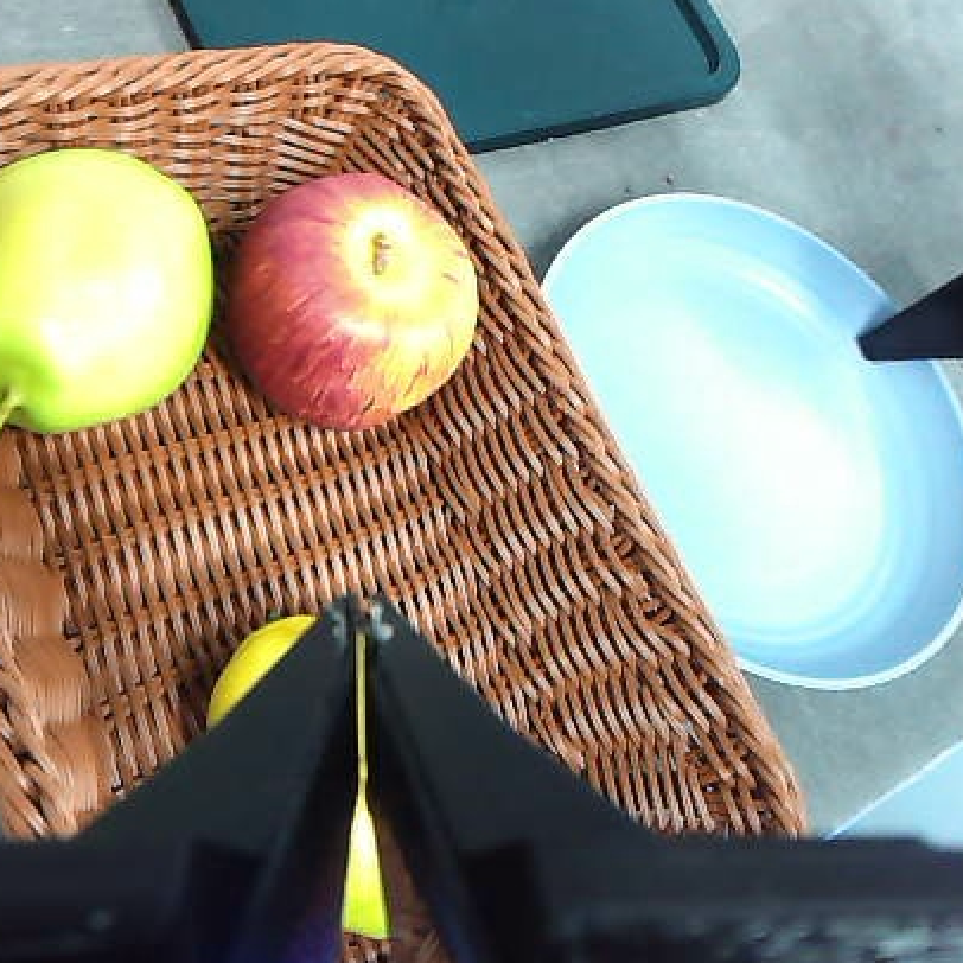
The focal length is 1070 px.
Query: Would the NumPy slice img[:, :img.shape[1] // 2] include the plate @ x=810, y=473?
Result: no
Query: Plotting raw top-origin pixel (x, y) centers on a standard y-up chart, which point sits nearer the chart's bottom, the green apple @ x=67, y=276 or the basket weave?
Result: the green apple
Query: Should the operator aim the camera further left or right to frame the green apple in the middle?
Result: left
